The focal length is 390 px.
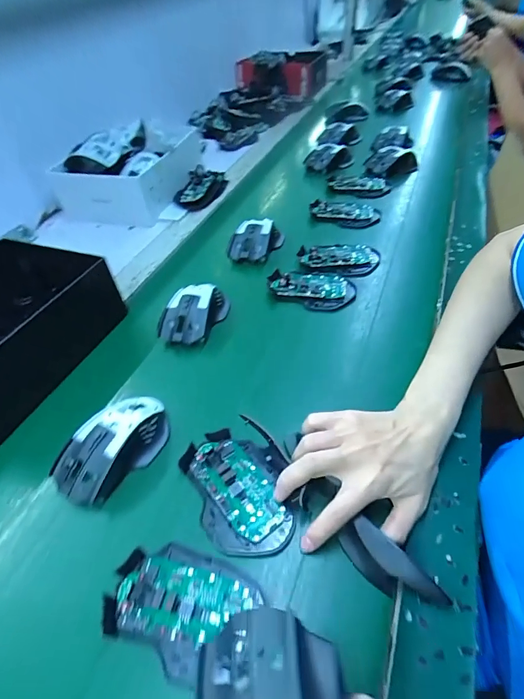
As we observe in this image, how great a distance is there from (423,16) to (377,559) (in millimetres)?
2873

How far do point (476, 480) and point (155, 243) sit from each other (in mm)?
537

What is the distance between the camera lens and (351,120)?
935 millimetres

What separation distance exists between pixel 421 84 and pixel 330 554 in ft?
4.195

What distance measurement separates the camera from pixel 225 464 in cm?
34.2

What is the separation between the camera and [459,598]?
0.275 m

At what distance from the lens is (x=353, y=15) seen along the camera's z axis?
1.418 metres

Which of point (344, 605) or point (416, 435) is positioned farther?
point (416, 435)

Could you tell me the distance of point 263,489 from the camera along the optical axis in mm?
332

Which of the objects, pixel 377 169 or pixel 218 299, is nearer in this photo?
pixel 218 299

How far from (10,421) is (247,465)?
0.257 metres

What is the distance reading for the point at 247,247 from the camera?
1.868 feet

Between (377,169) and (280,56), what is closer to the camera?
(377,169)

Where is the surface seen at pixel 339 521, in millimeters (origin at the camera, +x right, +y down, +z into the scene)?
(57, 127, 286)

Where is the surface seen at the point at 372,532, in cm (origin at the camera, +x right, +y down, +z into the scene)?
(8.3, 13.8, 29.0)

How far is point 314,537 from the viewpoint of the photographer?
0.956 feet

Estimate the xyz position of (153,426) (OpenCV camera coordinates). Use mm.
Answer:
(-104, 74, 371)

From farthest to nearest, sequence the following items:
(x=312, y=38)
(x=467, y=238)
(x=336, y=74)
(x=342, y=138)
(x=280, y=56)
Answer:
(x=312, y=38) → (x=336, y=74) → (x=280, y=56) → (x=342, y=138) → (x=467, y=238)

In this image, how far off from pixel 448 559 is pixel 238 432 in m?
0.312

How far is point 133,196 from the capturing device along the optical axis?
64.6 centimetres

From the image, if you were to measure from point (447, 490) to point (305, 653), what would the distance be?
0.196 metres

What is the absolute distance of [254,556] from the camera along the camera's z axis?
30.1cm

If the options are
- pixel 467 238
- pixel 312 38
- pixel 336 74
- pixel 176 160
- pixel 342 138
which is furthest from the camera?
pixel 312 38
